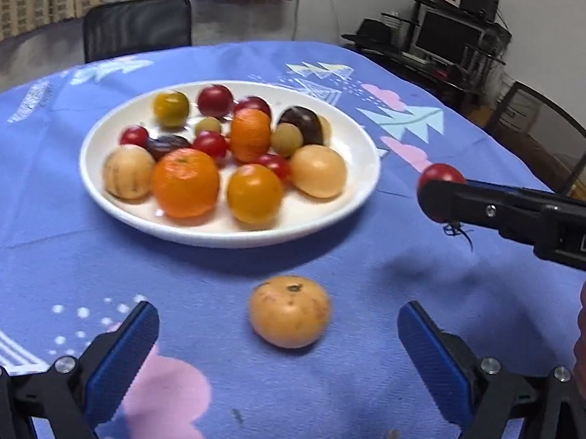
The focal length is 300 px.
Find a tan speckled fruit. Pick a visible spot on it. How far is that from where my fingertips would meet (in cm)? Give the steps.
Where the fingertips would meet: pixel (276, 295), depth ~ 13.1 cm
Tan speckled fruit: pixel (289, 311), depth ~ 13.4 cm
Forward = object depth - fingertip depth = 13.4 - 13.1 = 0.3 cm
Right of the fingertips ~ 0.6 cm
Down from the fingertips ~ 0.9 cm
Distance = sqrt(forward**2 + right**2 + down**2) = sqrt(0.3**2 + 0.6**2 + 0.9**2) = 1.1 cm
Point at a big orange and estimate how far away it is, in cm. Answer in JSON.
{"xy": [187, 178], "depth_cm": 17.4}
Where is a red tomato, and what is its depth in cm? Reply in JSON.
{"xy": [211, 143], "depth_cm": 22.5}
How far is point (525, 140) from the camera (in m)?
1.06
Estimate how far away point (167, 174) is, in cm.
17.3
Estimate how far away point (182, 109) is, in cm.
26.7
